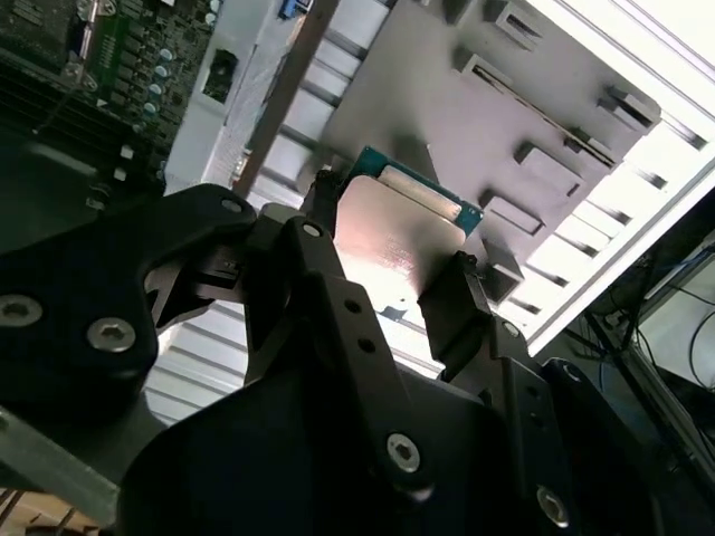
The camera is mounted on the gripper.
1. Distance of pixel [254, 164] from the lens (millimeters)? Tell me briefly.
Relative to the camera, pixel [254, 164] sits at a depth of 352 millimeters.
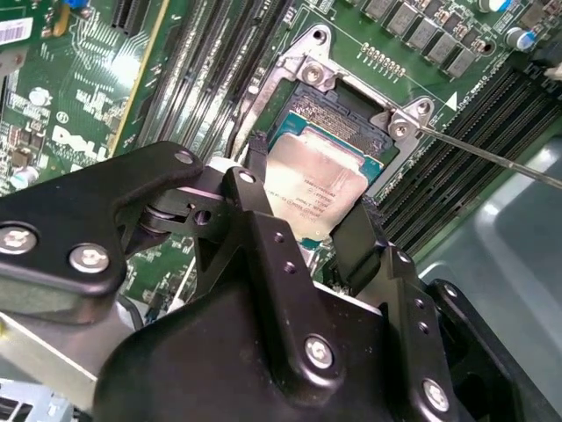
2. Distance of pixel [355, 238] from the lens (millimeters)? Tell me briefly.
Relative to the camera, pixel [355, 238] sits at a depth of 139 millimeters.
